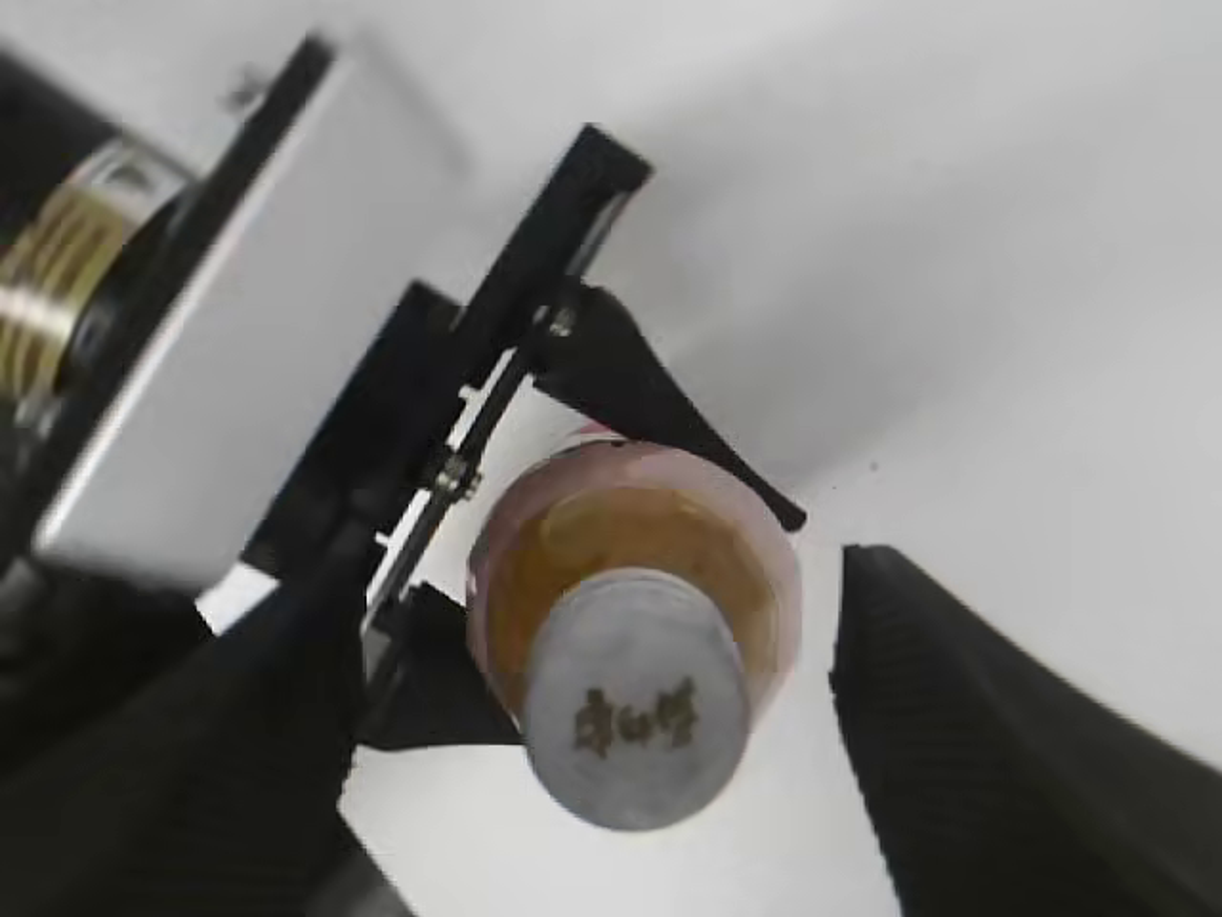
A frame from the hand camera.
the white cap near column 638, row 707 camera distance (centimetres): 10.9
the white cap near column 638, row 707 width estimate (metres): 0.027
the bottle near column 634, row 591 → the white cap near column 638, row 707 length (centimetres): 1.5
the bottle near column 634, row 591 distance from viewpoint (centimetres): 11.7
